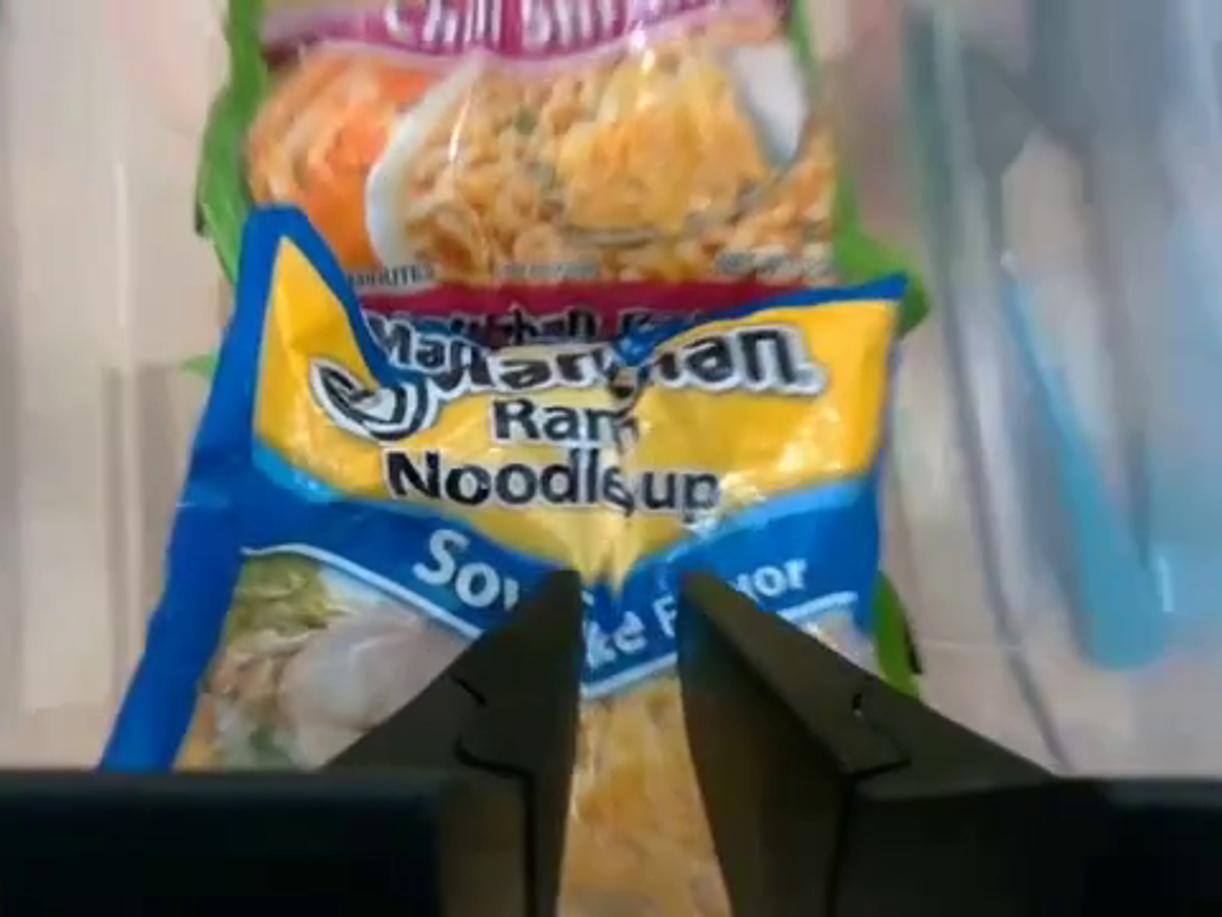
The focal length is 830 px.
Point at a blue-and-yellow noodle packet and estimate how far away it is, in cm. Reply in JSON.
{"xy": [426, 467], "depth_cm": 13.0}
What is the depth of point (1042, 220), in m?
0.243
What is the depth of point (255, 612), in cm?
13.3
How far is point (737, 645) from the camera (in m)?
0.081
